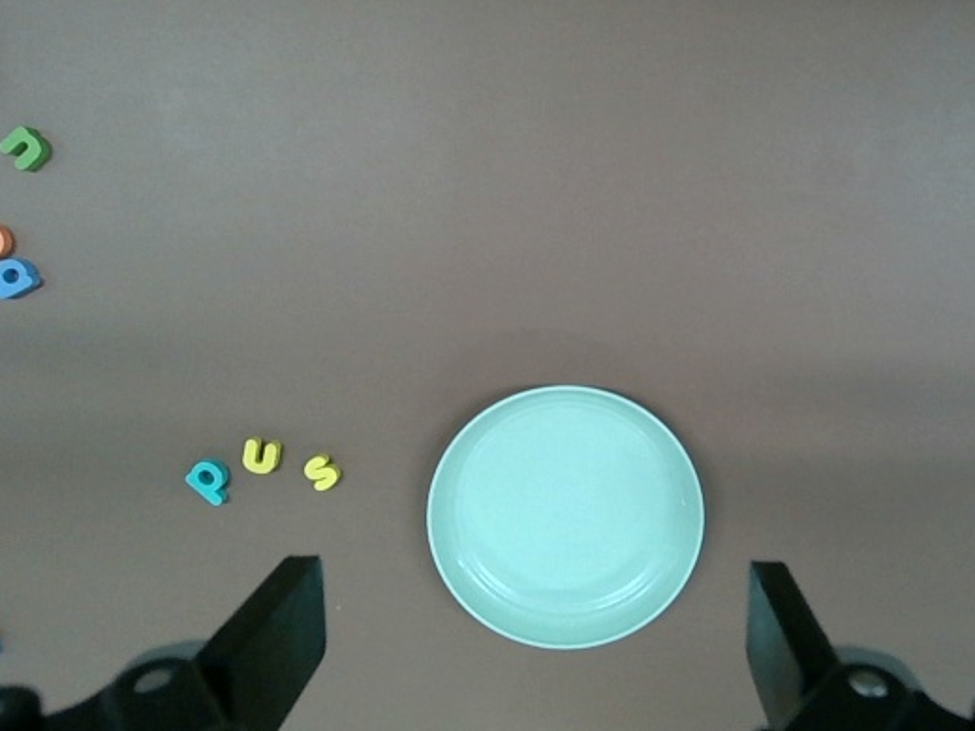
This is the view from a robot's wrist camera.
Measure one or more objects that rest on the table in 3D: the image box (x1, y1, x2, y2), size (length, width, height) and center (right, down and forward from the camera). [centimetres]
1. turquoise plate: [426, 387, 704, 648], [19.4, 19.2, 1.9], [5.8, 11.1, 54.1] cm

